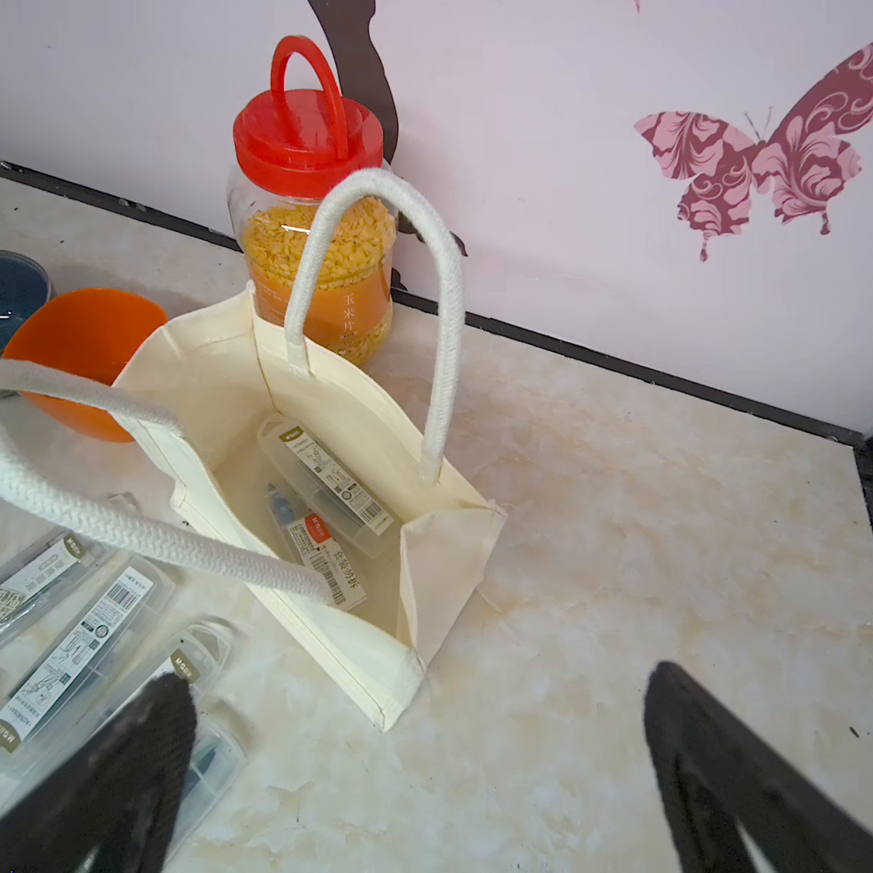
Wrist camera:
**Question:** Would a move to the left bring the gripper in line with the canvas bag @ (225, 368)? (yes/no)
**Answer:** yes

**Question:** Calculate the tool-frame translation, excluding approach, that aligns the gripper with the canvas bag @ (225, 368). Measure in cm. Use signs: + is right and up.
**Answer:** (-14.2, -3.8)

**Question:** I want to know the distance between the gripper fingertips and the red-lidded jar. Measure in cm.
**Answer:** 35.4

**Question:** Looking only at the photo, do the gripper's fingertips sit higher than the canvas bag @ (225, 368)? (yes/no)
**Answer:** no

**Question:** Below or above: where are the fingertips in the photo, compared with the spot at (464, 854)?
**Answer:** above

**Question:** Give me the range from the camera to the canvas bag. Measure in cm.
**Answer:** 35.3

